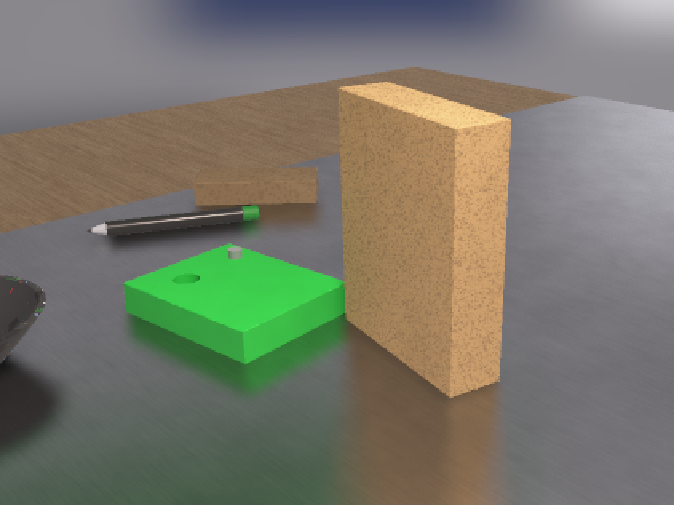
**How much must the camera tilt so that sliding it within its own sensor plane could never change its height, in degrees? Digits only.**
68

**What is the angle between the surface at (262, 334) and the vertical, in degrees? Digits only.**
0

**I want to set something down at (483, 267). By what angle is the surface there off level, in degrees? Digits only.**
90

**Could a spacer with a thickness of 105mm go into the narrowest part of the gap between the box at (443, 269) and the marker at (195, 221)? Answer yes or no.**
yes

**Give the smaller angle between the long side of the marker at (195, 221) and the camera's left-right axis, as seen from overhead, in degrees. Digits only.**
15

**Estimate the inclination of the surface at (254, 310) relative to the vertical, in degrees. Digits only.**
90

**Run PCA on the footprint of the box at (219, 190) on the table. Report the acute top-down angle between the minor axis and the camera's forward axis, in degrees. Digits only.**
0

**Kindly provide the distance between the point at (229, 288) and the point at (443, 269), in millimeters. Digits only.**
177

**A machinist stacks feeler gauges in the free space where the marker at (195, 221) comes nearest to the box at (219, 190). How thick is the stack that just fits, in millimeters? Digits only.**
34

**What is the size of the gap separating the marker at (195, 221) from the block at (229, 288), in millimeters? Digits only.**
102

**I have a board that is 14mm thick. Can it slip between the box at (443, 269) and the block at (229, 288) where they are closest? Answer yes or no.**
no

